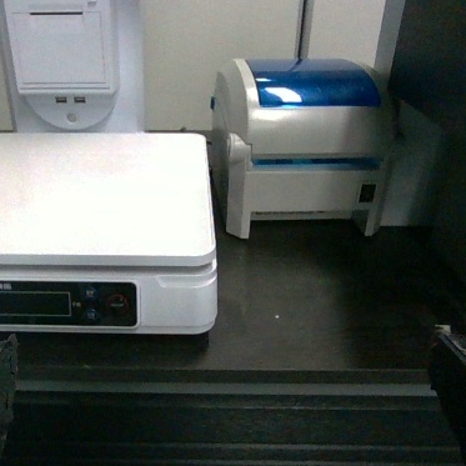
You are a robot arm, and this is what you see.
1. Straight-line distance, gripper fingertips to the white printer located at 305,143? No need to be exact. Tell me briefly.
About 45 centimetres straight-line.
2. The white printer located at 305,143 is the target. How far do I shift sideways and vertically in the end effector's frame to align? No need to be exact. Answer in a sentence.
Move 12 centimetres to the right and 10 centimetres down.
